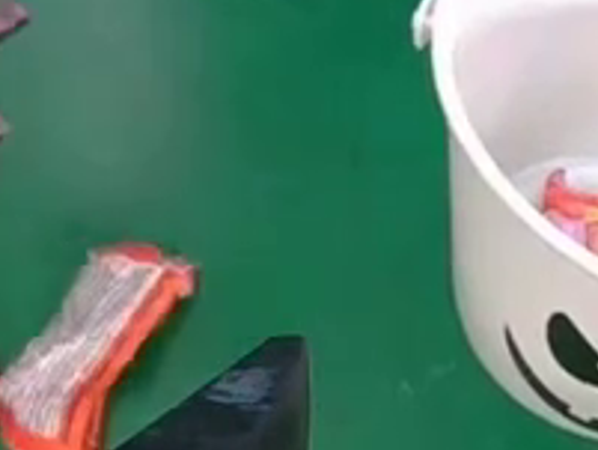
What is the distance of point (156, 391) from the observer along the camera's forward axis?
30.8cm

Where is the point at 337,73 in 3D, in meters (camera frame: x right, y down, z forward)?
(0.016, -0.059, 0.375)

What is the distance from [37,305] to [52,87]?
3.56 inches

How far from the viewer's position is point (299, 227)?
338 millimetres

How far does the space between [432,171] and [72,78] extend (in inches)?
5.47

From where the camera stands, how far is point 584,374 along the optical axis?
0.25 metres

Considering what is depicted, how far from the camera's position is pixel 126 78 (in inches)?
14.71

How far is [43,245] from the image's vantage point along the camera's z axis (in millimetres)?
336

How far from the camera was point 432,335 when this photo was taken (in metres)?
0.32

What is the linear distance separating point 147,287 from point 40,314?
0.123 ft

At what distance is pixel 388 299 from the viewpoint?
32.3 centimetres

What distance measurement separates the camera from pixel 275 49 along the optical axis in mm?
381

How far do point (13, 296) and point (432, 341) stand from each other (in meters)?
0.14

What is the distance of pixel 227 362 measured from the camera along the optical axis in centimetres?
31.3

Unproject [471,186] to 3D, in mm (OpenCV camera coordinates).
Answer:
(41, -9, 225)

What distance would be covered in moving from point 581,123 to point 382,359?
0.11m

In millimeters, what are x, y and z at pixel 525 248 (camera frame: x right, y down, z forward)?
(51, 5, 213)

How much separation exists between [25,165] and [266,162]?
3.30 inches
